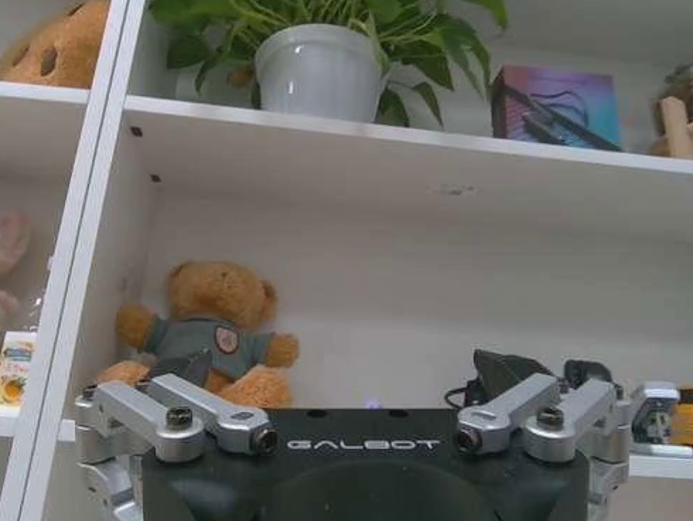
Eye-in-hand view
what depth is the spot at column 406, row 262 at
Measure in millimetres. Just the number. 848
What is the depth value of the spot at column 176, row 118 in millimetres? Just the number. 605
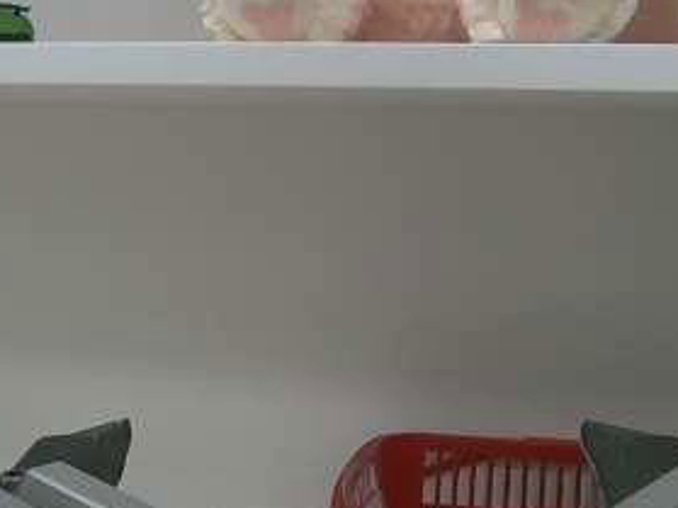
what depth is the spot at column 1, row 93 at
Measure in millimetres. Just the number. 462
What is the depth value of the spot at column 314, row 268 in millimetres? Just the number. 642
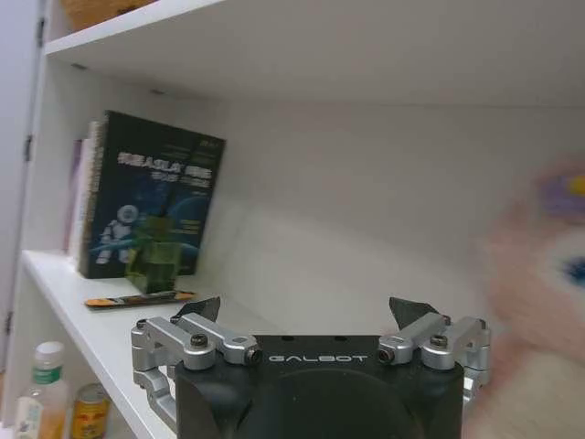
what depth is the spot at column 502, row 208 at
Measure in millimetres. Just the number. 332
What is the depth value of the spot at column 288, row 326 in millimetres? Just the number. 508
